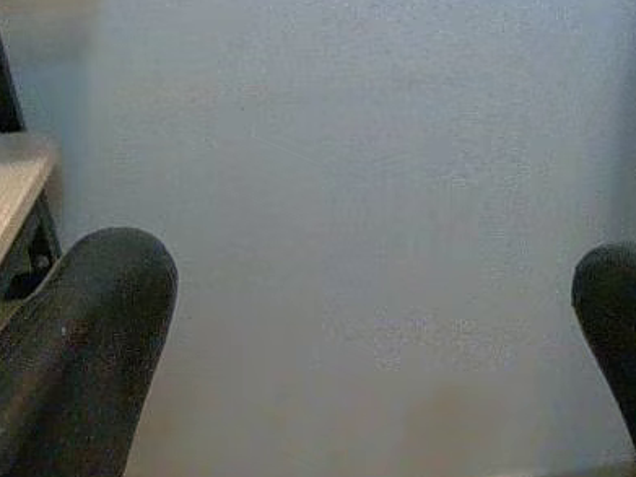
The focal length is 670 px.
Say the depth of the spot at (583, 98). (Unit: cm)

66.6 centimeters.

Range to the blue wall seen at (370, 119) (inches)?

25.3 inches.

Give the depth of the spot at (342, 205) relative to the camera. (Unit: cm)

68.5 centimeters.

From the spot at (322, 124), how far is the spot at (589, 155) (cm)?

29.1 centimeters.

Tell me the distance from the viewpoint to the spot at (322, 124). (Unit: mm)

639 millimeters.

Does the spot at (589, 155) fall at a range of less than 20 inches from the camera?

No.

